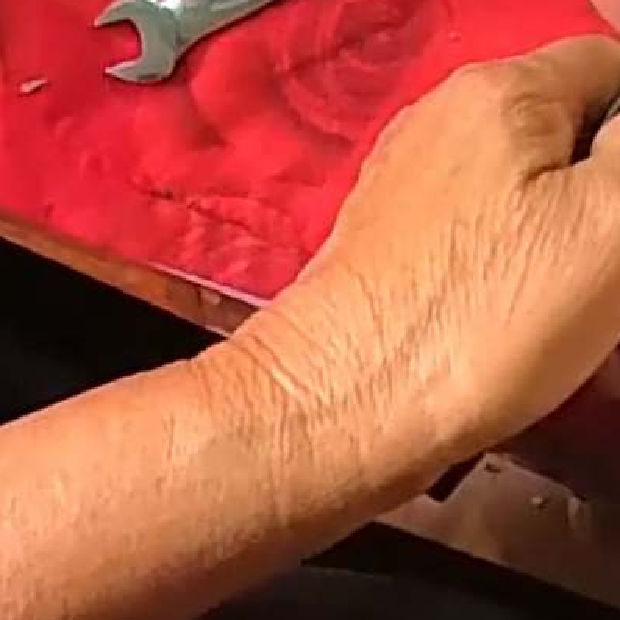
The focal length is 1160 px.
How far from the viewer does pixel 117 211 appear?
0.297m

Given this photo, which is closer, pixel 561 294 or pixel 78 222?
pixel 561 294

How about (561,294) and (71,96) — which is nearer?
(561,294)

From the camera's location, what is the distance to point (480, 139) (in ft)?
0.766

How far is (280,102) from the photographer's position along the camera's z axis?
1.004 feet

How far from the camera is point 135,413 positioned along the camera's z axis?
21.4cm

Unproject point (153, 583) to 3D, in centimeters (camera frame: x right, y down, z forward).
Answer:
(-2.8, 4.8, 21.2)

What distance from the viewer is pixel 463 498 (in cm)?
33.7

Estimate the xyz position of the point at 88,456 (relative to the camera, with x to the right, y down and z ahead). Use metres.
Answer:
(-0.039, 0.026, 0.210)

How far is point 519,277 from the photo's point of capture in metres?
0.215

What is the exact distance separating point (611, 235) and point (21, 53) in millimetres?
160

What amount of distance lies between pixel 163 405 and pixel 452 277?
0.191 feet

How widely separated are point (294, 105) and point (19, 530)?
14.4 cm

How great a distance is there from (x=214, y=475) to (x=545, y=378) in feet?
0.207

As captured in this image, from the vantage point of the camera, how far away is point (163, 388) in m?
0.218

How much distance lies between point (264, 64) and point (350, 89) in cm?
2.4

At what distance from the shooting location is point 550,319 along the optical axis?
21.3 centimetres

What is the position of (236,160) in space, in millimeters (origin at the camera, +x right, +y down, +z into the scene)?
(-19, -39, 304)

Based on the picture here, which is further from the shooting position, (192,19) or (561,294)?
(192,19)

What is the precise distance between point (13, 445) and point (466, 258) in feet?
0.296

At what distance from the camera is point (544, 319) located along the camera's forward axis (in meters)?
0.213
